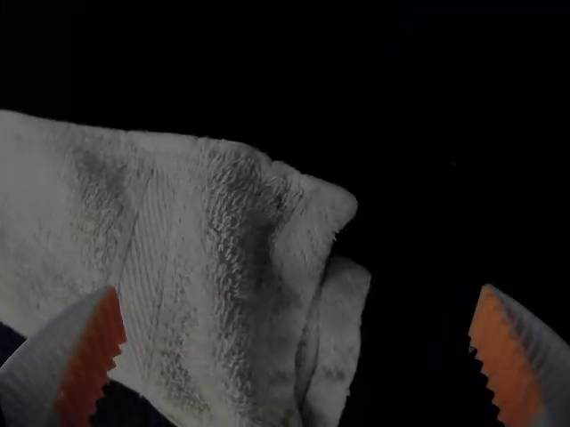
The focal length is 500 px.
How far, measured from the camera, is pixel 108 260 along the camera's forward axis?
17.7 centimetres

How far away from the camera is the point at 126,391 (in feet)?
0.64

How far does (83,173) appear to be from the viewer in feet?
0.60

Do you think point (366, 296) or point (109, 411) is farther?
point (109, 411)

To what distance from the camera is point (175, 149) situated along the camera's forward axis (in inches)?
6.55

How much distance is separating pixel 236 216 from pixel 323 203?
0.03 metres

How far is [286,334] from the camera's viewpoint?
16.2cm

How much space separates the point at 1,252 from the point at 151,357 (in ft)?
0.34

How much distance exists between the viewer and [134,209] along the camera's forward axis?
6.91 inches

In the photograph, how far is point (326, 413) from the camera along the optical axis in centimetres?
16.2

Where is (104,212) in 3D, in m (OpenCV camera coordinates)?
(-0.072, -0.004, 0.178)

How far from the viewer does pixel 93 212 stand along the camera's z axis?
0.18m

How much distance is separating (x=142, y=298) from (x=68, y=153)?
0.07m

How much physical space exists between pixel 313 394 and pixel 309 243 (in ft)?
0.18

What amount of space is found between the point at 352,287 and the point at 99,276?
0.10m

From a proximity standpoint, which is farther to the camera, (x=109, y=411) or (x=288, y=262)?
(x=109, y=411)

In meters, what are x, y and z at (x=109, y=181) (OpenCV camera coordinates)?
(-0.071, -0.016, 0.180)

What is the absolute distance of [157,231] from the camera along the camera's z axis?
17.1 cm

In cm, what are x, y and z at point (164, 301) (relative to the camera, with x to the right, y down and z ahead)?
(-4.5, 2.8, 16.8)

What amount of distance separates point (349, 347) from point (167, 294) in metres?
0.07
